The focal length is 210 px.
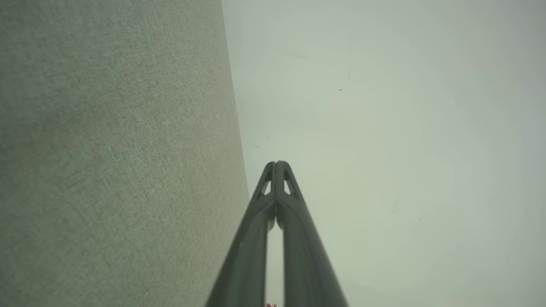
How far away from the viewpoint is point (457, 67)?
36.4 centimetres

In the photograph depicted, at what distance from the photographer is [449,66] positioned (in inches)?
14.38
